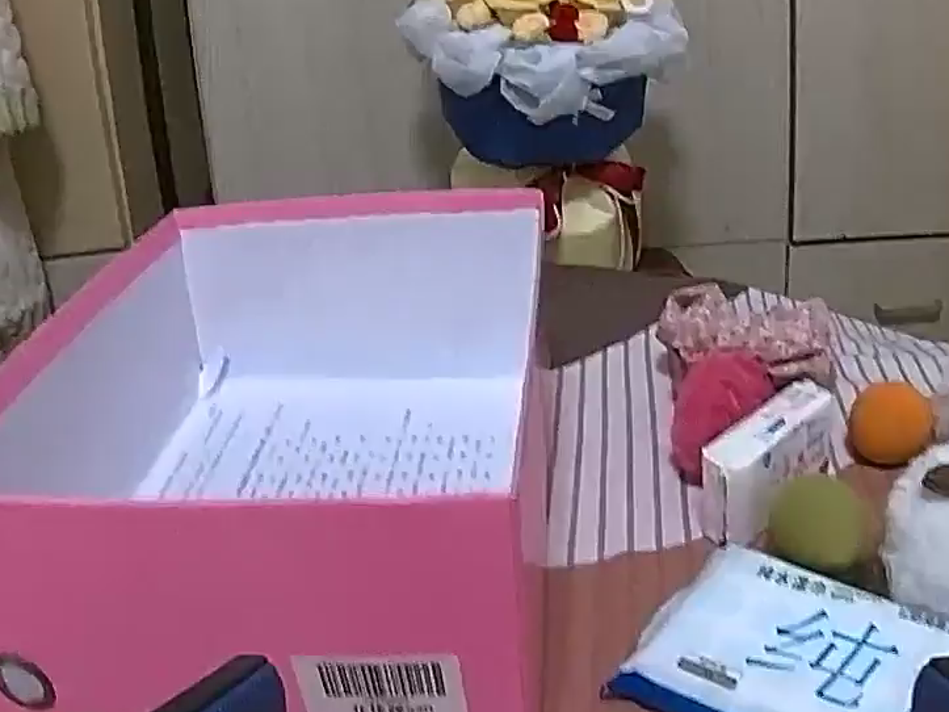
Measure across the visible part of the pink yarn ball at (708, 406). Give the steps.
True span ≈ 5.9 cm
Edge pixels: (670, 452), (752, 355)
Span in the image = sqrt((752 - 670)^2 + (452 - 355)^2) = 127 px
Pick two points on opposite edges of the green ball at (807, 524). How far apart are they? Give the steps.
True span ≈ 4.1 cm
Edge pixels: (768, 524), (873, 524)
Span in the image = 873 - 768 = 105 px
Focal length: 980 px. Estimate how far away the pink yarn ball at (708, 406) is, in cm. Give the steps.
Depth = focal length * true span / span in the image = 980 * 5.9 / 127 = 45.5 cm
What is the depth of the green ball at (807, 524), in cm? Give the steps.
Depth = focal length * true span / span in the image = 980 * 4.1 / 105 = 38.3 cm
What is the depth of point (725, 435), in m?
0.431
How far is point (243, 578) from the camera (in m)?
0.253
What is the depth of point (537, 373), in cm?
34.2
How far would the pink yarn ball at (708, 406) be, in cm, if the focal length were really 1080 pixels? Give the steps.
Depth = focal length * true span / span in the image = 1080 * 5.9 / 127 = 50.2 cm
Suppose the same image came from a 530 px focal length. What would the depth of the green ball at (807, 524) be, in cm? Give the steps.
Depth = focal length * true span / span in the image = 530 * 4.1 / 105 = 20.7 cm
